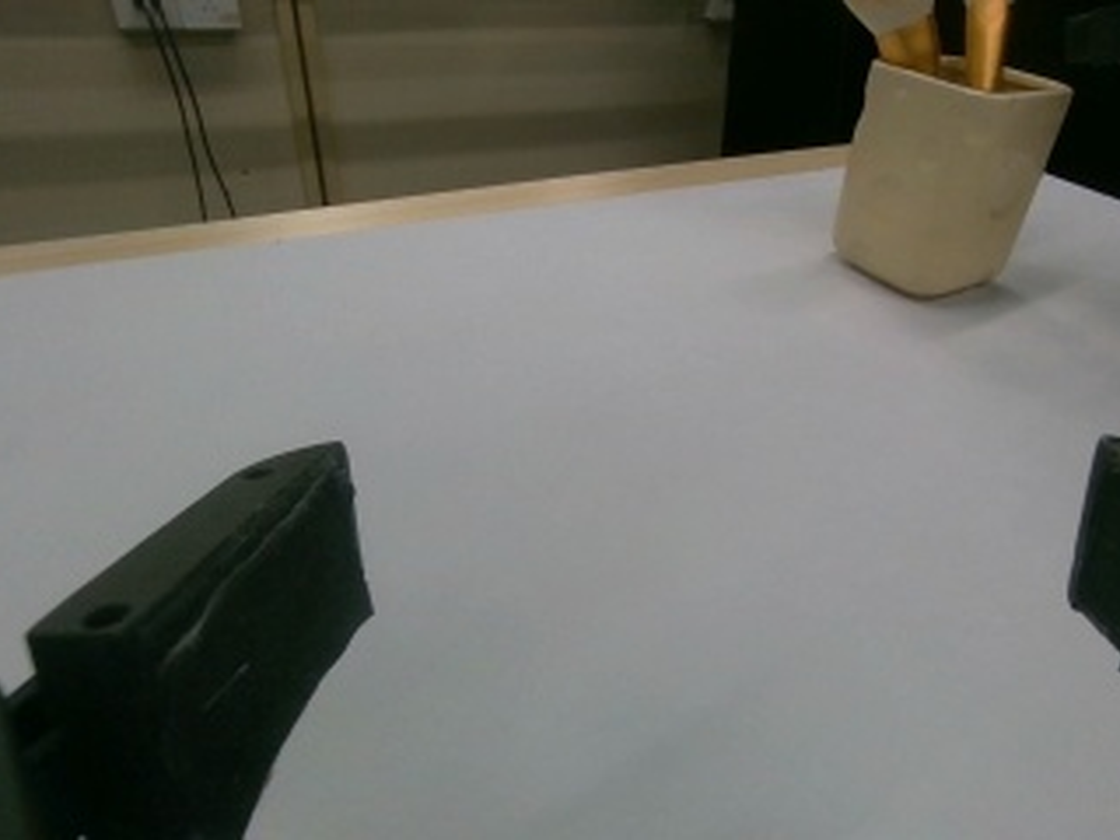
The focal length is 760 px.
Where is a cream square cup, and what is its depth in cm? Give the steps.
Pixel: (953, 141)
Edges: (913, 296), (969, 90)
Apparent size = √((969 − 913)² + (296 − 90)²) = 213 px
Actual size ≈ 10.3 cm
Depth = focal length × actual size / apparent size = 760 × 10.3 / 213 = 36.8 cm
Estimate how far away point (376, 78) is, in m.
1.40
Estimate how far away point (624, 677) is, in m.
0.20
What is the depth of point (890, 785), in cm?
18.5
